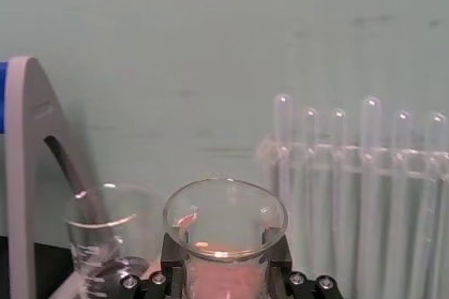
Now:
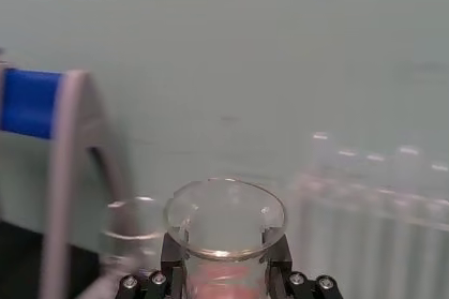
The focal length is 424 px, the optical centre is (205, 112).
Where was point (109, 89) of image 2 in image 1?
[60, 75]
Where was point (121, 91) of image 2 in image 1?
[73, 76]
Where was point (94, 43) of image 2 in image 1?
[38, 27]
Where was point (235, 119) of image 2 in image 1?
[195, 92]
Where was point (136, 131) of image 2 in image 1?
[93, 116]
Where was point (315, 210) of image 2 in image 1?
[285, 175]
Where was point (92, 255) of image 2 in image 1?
[64, 251]
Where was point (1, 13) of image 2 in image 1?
out of view
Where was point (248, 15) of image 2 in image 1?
out of view
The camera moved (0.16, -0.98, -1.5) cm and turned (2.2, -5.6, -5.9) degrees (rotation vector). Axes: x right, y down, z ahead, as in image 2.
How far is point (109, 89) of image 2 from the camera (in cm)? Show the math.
Match in image 1: (60, 75)
Lens distortion: small
Corrected for the turn = (60, 75) rotated by (-2.2, 5.6, 5.9) degrees = (109, 80)
Shift in y = 80 − 89 = -9 px, too small to triangulate
Estimated depth ≈ 52.0 cm
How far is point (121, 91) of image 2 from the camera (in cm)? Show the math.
Match in image 1: (73, 76)
Lens distortion: small
Corrected for the turn = (73, 76) rotated by (-2.2, 5.6, 5.9) degrees = (121, 82)
Shift in y = 82 − 91 = -9 px, too small to triangulate
Estimated depth ≈ 51.2 cm
